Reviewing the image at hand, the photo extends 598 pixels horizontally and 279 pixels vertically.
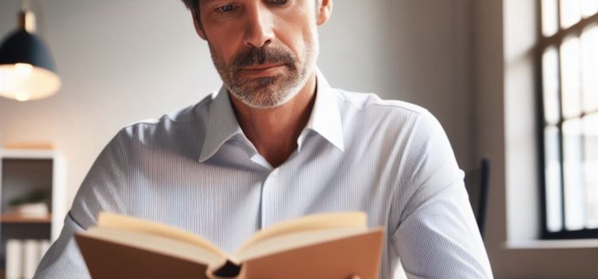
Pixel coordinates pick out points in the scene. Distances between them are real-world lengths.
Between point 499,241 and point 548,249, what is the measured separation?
0.83 metres

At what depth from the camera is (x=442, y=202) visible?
1.35m

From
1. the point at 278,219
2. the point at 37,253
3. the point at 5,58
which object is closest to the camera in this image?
the point at 278,219

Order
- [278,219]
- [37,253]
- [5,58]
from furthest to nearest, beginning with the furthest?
1. [37,253]
2. [5,58]
3. [278,219]

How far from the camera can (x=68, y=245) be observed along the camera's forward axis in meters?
1.38

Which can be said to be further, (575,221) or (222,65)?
(575,221)

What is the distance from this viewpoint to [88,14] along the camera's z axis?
5.73 m

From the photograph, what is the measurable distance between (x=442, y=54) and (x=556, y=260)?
213 cm

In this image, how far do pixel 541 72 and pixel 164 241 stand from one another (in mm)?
4441

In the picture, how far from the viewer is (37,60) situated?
14.5ft

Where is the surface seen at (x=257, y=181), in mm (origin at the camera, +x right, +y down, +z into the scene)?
(-75, 75, 1462)

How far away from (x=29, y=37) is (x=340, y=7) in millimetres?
2310

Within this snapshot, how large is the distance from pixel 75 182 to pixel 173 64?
106 centimetres

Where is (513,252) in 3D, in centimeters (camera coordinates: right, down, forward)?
(126, 66, 478)

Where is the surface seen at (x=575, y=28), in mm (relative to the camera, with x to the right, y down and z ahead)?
(1523, -613, 4484)

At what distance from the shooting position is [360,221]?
38.9 inches

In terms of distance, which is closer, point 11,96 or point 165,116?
point 165,116

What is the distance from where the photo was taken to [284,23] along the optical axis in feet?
4.83

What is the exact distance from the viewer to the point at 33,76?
187 inches

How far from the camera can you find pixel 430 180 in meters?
1.39

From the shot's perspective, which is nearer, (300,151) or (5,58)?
(300,151)

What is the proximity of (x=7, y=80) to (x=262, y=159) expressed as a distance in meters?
3.57

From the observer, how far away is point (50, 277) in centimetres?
136
